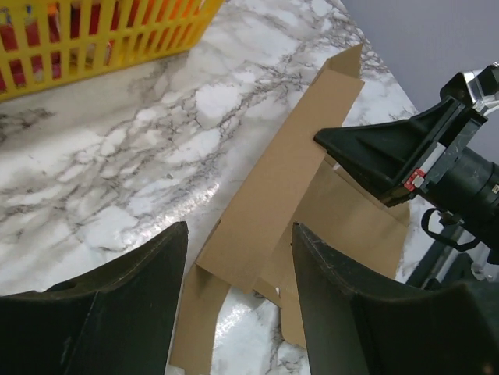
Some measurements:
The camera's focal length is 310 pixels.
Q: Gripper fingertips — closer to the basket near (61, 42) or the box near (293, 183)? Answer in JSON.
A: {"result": "box"}
